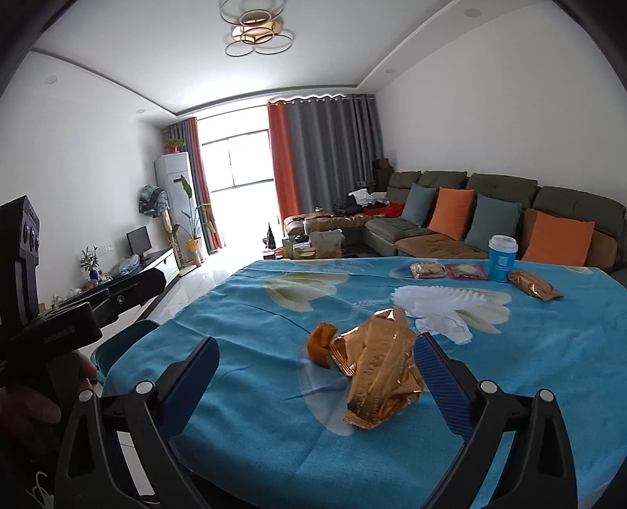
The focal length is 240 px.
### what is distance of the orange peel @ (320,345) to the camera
10.2 inches

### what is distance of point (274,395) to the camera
8.3 inches

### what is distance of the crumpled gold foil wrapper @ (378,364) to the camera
7.5 inches

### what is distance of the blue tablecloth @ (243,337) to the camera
12.1 inches

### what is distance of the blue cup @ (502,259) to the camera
13.1 inches

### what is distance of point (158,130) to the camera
110.5 inches

